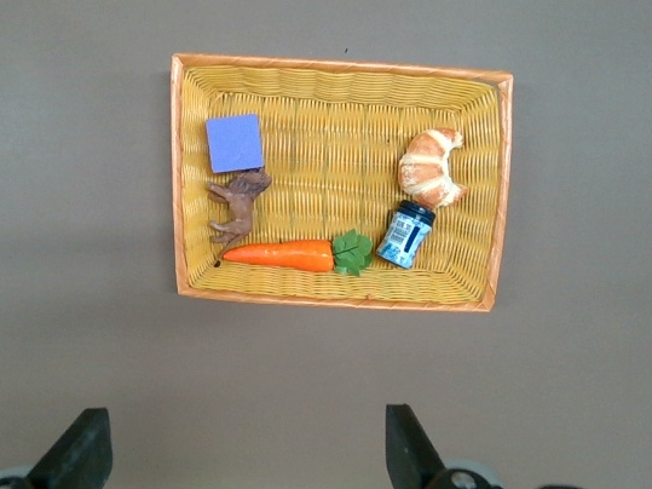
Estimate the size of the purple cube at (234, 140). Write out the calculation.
True span ~ 6.2 cm
Opposite edges: (231, 116), (238, 170)
Span in the image = sqrt((238 - 231)**2 + (170 - 116)**2) = 54 px
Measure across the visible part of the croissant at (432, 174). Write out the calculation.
True span ~ 9.7 cm
Opposite edges: (428, 129), (435, 208)
Span in the image = sqrt((435 - 428)**2 + (208 - 129)**2) = 79 px
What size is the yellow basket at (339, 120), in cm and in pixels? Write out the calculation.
True span ~ 39.6 cm
Opposite edges: (173, 175), (507, 192)
Span in the image = sqrt((507 - 173)**2 + (192 - 175)**2) = 334 px
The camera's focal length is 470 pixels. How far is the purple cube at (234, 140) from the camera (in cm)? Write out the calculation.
Depth = focal length * true span / span in the image = 470 * 6.2 / 54 = 54.0 cm
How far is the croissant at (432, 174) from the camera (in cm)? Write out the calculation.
Depth = focal length * true span / span in the image = 470 * 9.7 / 79 = 57.7 cm
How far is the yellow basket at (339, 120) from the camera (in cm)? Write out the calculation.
Depth = focal length * true span / span in the image = 470 * 39.6 / 334 = 55.7 cm
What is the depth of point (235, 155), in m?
0.543
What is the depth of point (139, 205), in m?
0.615
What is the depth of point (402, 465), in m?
0.129
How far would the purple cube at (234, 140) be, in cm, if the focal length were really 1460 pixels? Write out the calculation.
Depth = focal length * true span / span in the image = 1460 * 6.2 / 54 = 167.6 cm
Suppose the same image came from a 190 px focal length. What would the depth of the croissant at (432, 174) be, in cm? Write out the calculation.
Depth = focal length * true span / span in the image = 190 * 9.7 / 79 = 23.3 cm
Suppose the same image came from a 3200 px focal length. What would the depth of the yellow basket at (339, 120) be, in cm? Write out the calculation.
Depth = focal length * true span / span in the image = 3200 * 39.6 / 334 = 379.4 cm
